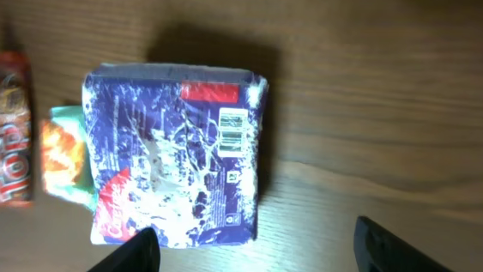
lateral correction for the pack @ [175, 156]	left
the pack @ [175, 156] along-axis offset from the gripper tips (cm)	9
